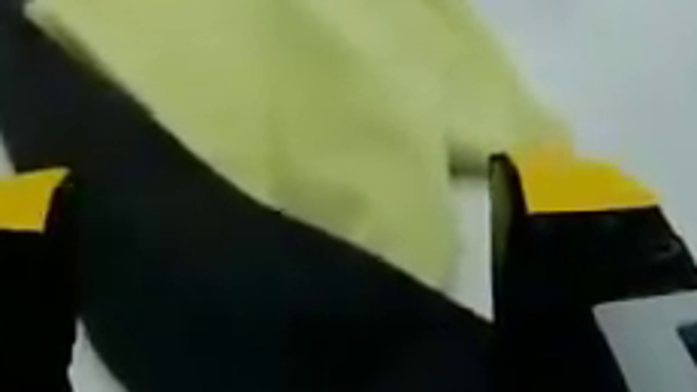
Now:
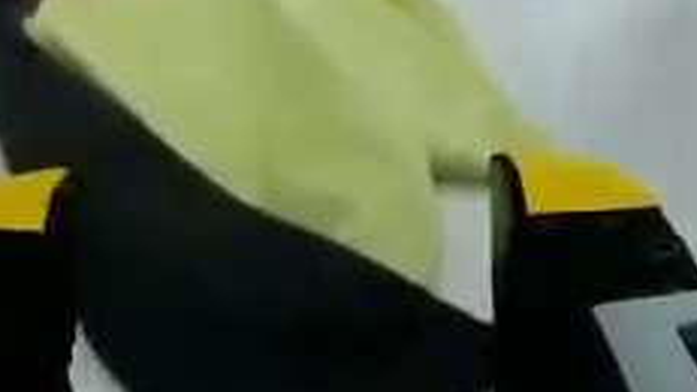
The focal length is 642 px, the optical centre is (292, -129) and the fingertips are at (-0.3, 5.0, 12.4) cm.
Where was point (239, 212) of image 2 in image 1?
[251, 210]
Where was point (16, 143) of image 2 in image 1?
[17, 131]
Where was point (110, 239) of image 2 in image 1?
[113, 235]
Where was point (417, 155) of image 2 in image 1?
[435, 147]
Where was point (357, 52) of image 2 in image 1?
[371, 38]
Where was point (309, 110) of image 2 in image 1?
[322, 99]
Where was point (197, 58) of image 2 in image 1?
[206, 43]
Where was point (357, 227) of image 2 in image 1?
[373, 226]
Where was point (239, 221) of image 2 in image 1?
[250, 219]
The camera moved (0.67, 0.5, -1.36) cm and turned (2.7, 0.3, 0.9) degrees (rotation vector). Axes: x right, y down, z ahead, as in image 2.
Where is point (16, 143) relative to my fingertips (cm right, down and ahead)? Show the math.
Match in image 1: (17, 131)
Lens distortion: too large to triangulate
Estimated depth ≈ 27.5 cm
Right of the camera ≈ -13.6 cm
Down from the camera ≈ 13.4 cm
Offset = (right, down, depth) − fingertips = (-13.6, 13.4, 27.5) − (-0.3, 5.0, 12.4) = (-13.3, 8.4, 15.1) cm
Between the fingers? no
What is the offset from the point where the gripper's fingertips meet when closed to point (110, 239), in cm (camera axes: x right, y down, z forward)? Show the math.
Match in image 1: (113, 235)
Lens distortion: too large to triangulate
Estimated depth ≈ 22.3 cm
Right of the camera ≈ -7.4 cm
Down from the camera ≈ 15.0 cm
Offset = (right, down, depth) − fingertips = (-7.4, 15.0, 22.3) − (-0.3, 5.0, 12.4) = (-7.1, 10.0, 9.9) cm
Between the fingers? no
